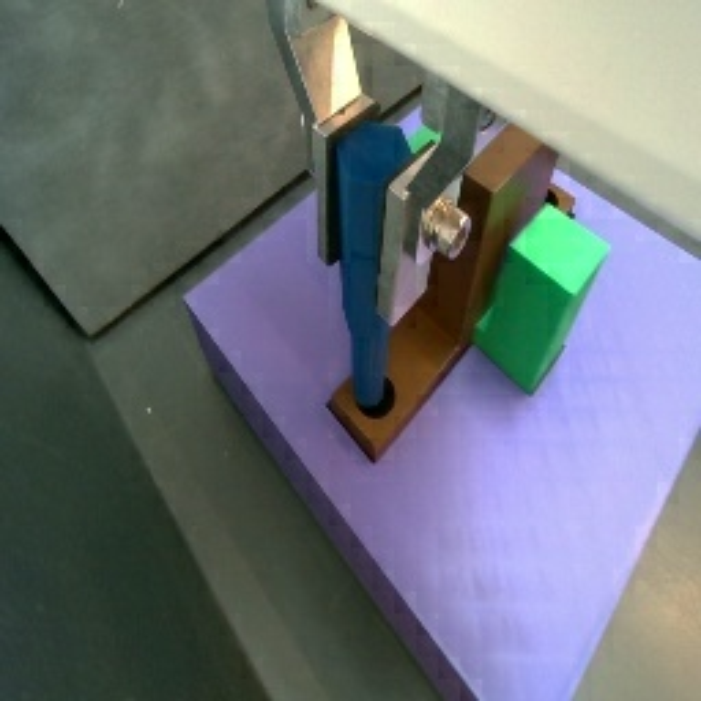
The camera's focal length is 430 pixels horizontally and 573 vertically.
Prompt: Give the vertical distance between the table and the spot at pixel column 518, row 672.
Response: 5.3 centimetres.

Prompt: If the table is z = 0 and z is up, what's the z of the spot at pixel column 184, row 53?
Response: 8.3 centimetres.

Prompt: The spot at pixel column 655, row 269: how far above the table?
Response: 5.3 centimetres.

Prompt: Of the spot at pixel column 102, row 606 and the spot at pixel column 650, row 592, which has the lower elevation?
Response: The spot at pixel column 650, row 592.

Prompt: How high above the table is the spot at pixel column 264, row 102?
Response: 4.7 centimetres.

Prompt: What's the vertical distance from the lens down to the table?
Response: 23.4 centimetres.

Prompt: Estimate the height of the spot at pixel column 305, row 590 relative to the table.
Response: 0.0 centimetres.

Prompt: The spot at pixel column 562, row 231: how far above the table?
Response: 10.8 centimetres.

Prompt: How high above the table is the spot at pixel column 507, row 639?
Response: 5.3 centimetres.

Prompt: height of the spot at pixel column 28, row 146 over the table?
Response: 7.9 centimetres.

